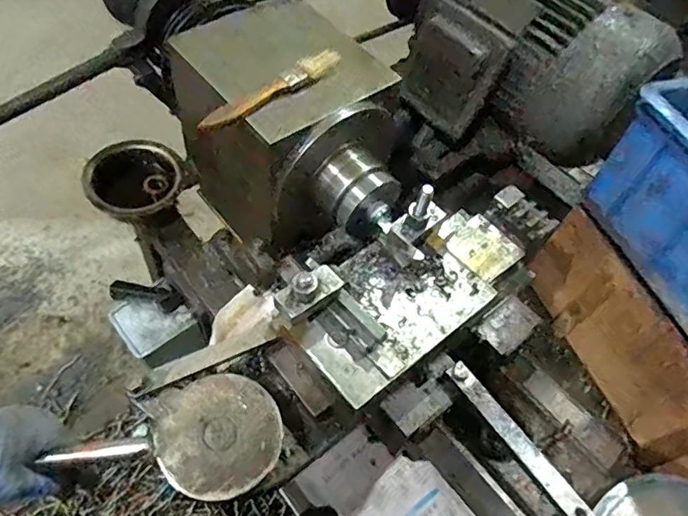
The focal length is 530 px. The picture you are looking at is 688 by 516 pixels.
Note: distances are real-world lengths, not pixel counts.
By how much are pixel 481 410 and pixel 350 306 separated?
16.0 centimetres

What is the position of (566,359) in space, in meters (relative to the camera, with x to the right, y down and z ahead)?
(0.279, 0.128, 0.685)

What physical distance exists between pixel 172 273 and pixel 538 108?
523mm

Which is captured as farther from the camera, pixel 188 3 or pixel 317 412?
pixel 188 3

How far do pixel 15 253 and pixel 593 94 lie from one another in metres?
1.520

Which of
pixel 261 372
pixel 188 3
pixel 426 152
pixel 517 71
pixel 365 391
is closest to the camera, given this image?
pixel 365 391

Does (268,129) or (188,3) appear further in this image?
(188,3)

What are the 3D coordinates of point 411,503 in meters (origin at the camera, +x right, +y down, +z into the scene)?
(0.068, 0.251, 0.547)

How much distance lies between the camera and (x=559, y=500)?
1.466 feet

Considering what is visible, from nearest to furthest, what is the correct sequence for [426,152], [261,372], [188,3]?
[261,372]
[188,3]
[426,152]

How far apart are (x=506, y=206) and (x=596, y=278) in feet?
0.458

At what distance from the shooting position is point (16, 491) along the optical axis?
1.273 ft

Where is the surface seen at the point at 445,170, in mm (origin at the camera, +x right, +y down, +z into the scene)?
(140, -122, 749)

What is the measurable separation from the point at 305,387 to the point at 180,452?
0.383 feet

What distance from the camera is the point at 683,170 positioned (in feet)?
1.636

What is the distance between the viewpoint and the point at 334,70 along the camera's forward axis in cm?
49.1

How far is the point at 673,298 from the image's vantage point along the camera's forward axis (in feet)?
1.753

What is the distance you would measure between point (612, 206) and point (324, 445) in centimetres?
39.2

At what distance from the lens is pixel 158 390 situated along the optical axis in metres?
0.435

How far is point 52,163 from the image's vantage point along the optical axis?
1.681m

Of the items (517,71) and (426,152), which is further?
(426,152)

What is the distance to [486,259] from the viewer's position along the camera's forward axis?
0.566 meters

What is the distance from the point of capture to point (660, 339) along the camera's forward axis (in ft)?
1.862
